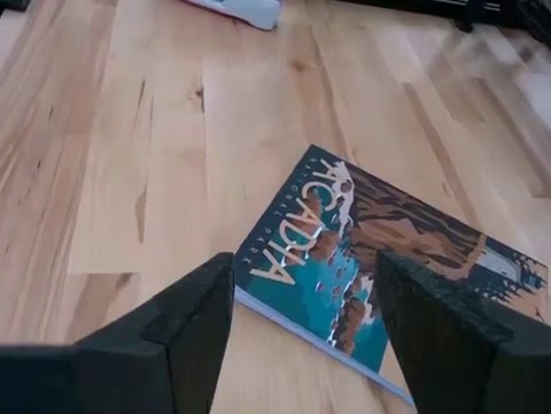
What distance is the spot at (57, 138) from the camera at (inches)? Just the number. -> 10.9
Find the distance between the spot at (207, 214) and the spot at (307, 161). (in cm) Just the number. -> 10.0
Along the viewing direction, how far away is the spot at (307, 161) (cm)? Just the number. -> 31.6
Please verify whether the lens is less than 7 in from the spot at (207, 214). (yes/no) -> no
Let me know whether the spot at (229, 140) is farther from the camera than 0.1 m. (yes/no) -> yes
